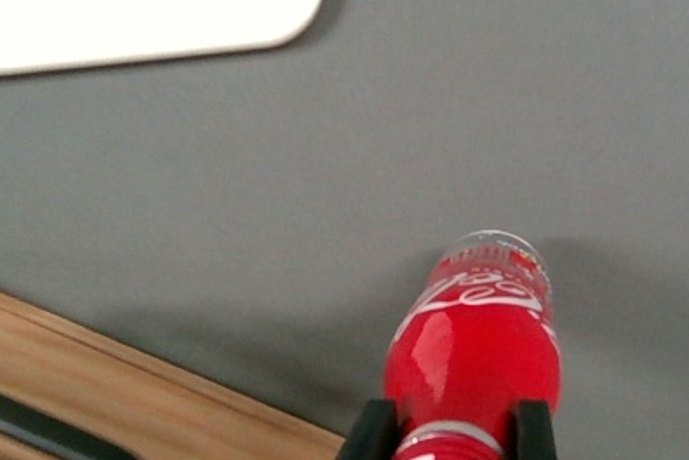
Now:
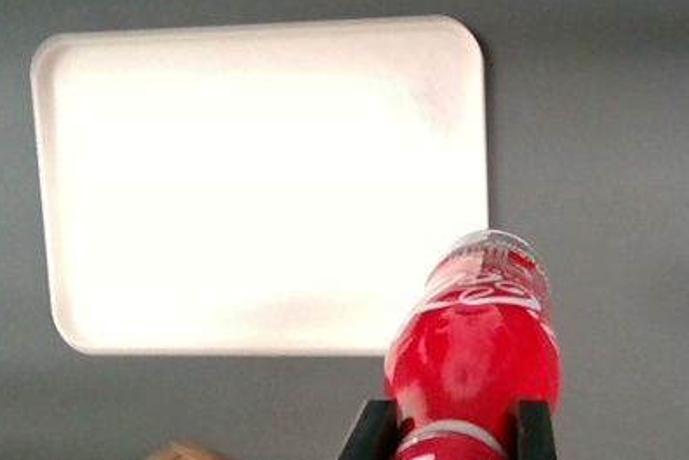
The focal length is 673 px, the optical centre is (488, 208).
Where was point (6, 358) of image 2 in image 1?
out of view
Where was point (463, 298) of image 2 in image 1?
moved
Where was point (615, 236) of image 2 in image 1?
out of view
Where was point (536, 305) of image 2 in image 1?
moved
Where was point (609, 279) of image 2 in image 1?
out of view
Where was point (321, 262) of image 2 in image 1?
out of view
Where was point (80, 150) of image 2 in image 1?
out of view
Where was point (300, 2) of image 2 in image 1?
out of view
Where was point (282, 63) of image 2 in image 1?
out of view
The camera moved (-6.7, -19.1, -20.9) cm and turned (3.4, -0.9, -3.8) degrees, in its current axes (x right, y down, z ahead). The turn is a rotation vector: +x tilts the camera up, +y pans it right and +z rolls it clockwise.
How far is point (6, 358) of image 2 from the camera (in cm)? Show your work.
Match in image 1: out of view, so can't triangulate
Depth ≈ 59.2 cm
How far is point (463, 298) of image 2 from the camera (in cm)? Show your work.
Match in image 1: it moved, so can't triangulate
Depth ≈ 18.5 cm
